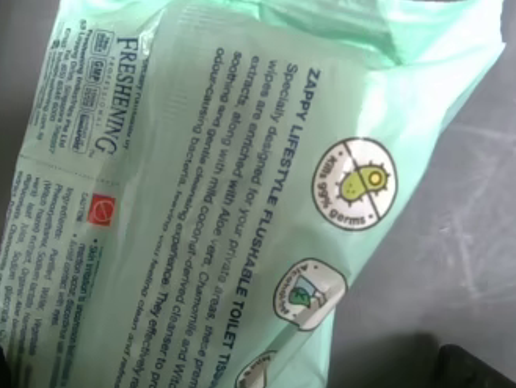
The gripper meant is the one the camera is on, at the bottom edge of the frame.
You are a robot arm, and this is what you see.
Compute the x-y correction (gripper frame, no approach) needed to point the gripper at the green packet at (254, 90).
0.7 centimetres to the right / 5.2 centimetres up.
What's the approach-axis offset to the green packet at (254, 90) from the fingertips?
Roughly 0.5 centimetres.
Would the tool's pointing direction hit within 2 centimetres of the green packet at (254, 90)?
No.
